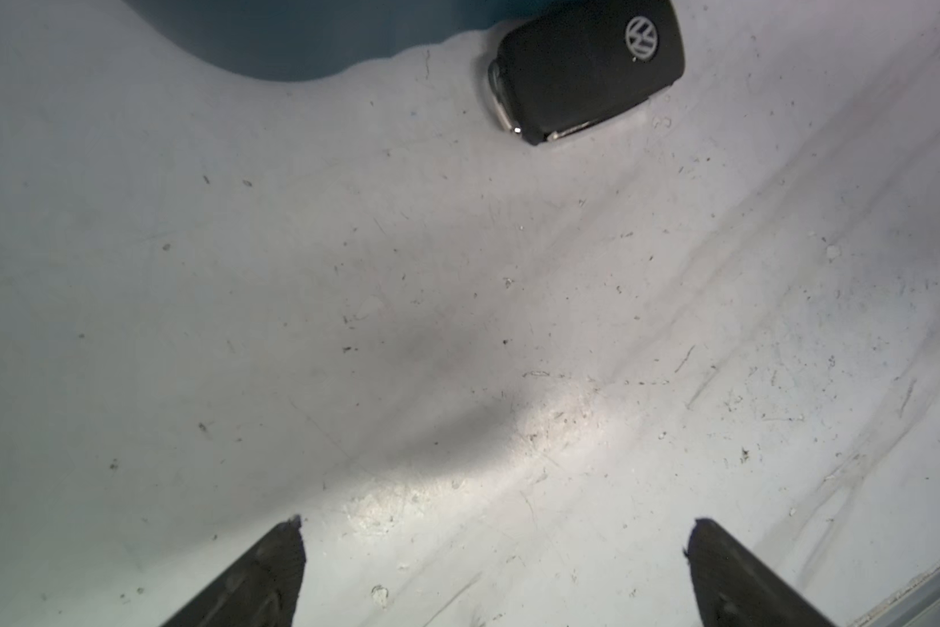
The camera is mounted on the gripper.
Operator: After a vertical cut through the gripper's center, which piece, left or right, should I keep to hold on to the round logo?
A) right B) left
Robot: A
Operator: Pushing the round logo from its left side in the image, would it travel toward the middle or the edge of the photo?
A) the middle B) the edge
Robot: B
